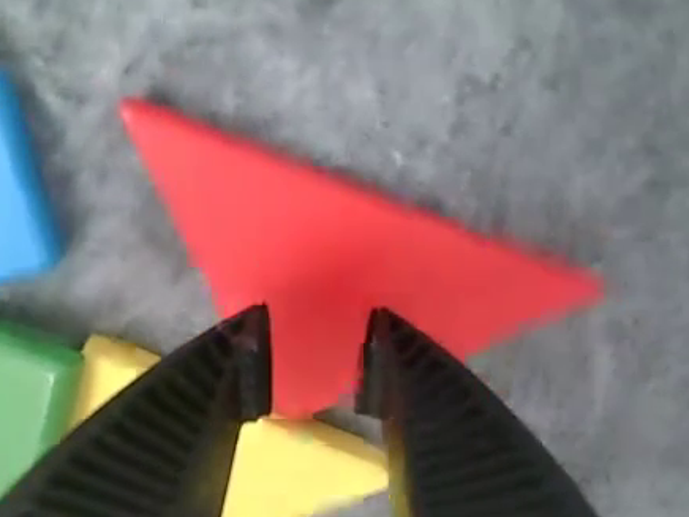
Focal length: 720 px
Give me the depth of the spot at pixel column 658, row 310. approx. 0.154 metres
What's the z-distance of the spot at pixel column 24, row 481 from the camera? approx. 0.085 metres
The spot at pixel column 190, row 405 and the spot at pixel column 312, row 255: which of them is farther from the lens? the spot at pixel column 312, row 255
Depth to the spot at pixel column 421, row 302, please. approx. 0.139 metres
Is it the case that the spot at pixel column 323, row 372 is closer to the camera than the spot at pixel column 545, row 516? no
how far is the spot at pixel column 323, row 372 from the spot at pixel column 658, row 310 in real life approx. 0.071 metres
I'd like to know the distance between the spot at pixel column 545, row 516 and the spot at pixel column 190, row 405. approx. 0.047 metres
